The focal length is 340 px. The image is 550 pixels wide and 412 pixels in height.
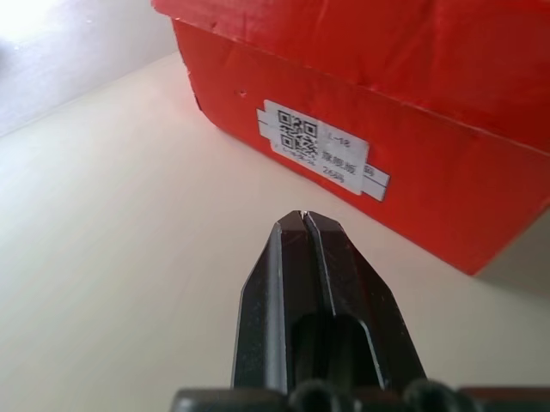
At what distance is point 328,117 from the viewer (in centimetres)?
11.2

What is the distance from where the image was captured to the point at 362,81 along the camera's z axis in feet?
0.30

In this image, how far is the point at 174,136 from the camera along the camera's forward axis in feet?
0.54

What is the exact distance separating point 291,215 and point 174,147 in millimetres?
85

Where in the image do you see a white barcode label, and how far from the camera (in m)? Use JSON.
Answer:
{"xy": [316, 153], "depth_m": 0.129}

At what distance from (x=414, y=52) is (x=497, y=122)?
0.081 feet

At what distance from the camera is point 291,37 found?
10.0cm

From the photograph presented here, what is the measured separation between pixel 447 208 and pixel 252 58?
0.268ft

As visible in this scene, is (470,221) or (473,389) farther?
(470,221)

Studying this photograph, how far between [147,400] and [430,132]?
11.0 cm

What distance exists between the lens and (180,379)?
0.10 metres

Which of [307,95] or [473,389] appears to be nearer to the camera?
[473,389]

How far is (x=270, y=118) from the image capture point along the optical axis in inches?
5.23

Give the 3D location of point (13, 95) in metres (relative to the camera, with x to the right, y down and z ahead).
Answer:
(-0.154, -0.067, 0.193)

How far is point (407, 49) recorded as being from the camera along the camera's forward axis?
0.253ft

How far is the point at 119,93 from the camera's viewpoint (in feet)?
0.61

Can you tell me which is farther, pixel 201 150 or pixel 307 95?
pixel 201 150

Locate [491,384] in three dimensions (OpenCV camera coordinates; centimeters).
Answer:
(6.0, 4.9, 9.2)
